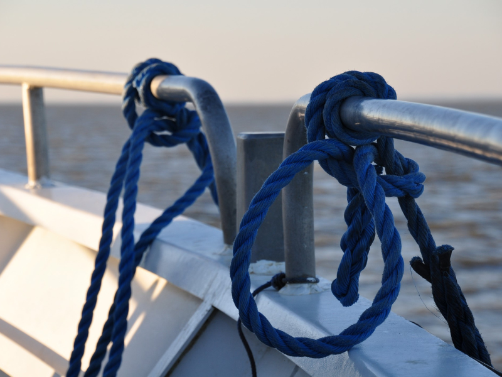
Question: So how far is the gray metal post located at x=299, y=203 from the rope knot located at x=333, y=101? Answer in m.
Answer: 0.249 m

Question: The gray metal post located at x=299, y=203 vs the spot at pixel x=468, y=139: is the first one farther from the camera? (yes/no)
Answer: yes

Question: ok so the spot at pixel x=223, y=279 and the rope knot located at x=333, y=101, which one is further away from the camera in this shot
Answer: the spot at pixel x=223, y=279

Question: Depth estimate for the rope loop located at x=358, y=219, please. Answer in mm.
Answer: 1075 mm

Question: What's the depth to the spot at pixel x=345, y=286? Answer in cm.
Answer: 109.0 cm

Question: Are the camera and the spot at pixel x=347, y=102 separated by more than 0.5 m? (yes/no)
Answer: yes

